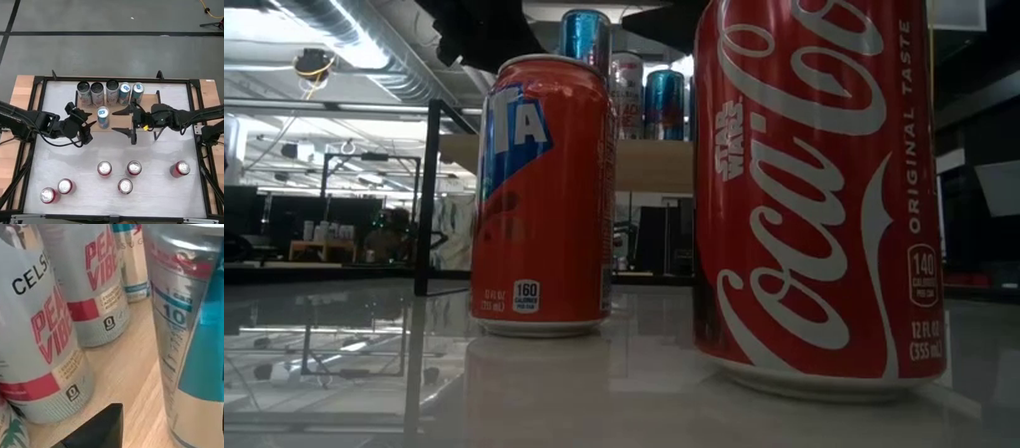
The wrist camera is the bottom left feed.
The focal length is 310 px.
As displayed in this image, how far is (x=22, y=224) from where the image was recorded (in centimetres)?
12.6

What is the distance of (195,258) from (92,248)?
0.110 metres

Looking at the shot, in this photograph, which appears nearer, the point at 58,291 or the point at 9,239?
the point at 9,239

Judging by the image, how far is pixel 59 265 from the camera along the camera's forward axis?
182mm

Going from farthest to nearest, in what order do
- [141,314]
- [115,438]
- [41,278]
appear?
1. [141,314]
2. [41,278]
3. [115,438]

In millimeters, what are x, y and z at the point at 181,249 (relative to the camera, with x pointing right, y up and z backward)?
(18, 23, -81)

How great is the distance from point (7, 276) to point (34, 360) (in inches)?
1.80

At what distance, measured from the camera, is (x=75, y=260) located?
0.181 m

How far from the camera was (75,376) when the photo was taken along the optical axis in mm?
181

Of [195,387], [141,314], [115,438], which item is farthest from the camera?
[141,314]

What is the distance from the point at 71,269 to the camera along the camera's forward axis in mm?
184

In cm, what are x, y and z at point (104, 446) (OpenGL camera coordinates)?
(-0.2, -2.7, -7.3)

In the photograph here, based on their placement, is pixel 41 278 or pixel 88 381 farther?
pixel 88 381

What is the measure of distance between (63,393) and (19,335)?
0.166 feet

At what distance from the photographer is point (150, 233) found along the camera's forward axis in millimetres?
87

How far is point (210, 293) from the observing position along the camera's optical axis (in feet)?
0.283

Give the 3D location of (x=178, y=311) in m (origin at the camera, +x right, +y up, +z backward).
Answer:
(0.021, 0.008, -0.097)

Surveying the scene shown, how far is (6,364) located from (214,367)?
9.7 cm

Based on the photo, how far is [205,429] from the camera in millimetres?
136

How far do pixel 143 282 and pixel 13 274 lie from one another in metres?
0.142

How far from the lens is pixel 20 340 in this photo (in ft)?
0.472

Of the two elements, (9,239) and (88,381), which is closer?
(9,239)

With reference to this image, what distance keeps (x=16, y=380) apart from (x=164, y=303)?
3.70 inches
